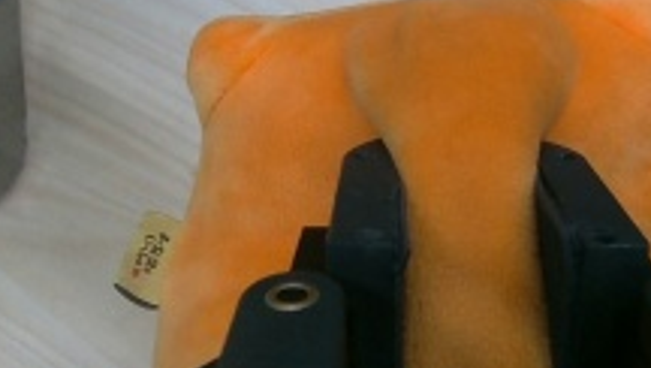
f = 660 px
The spot at [601, 119] appears at a camera distance of 0.109 metres.
When the spot at [43, 137] and the spot at [447, 200] are compared by camera distance, the farther is the spot at [43, 137].
Along the camera's viewing axis, the orange fabric seen at [459, 107] is 0.096 metres out.
Looking at the spot at [339, 197] and the spot at [206, 188], the camera sits closer to the spot at [339, 197].
The distance from the camera to the spot at [510, 197] comes out to 0.088 metres.
Measured from the camera, the spot at [113, 119] is 0.259 metres away.
